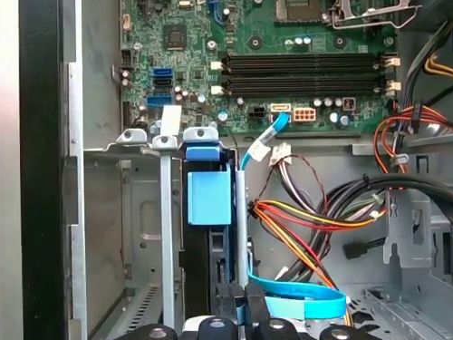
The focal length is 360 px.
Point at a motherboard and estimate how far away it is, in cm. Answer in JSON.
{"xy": [230, 36], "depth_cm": 31.7}
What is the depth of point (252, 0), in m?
0.32
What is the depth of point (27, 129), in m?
0.16
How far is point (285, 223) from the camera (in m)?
0.28
